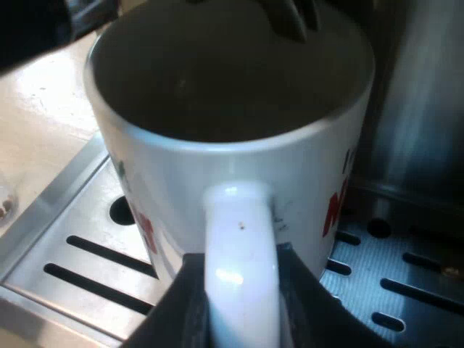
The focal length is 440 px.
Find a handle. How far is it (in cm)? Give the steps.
Position in the image: (241, 267)
Opposite edges: (205, 265), (277, 264)
Apparent size = √((277 − 205)² + (265 − 264)²) = 72 px
Actual size ≈ 1.6 cm
Depth = focal length × actual size / apparent size = 440 × 1.6 / 72 = 9.8 cm
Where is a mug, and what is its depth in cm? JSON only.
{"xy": [222, 184], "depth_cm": 11.4}
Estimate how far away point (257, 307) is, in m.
0.092
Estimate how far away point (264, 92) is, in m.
0.175
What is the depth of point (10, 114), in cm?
34.5
